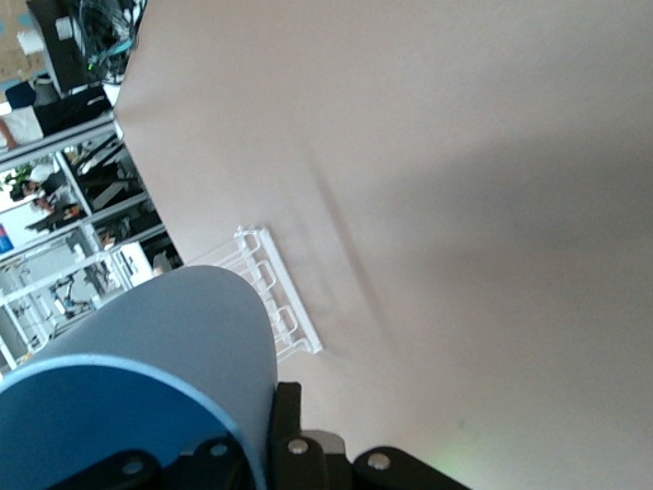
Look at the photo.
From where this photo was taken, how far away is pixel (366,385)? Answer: Approximately 77.7 cm.
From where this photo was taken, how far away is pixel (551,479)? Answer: Approximately 49.4 cm.
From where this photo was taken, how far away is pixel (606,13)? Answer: Approximately 26.1 cm.
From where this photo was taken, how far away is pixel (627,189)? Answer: Approximately 29.7 cm.
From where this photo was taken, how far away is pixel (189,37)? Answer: Approximately 71.3 cm.
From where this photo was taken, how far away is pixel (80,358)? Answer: Approximately 10.9 cm.
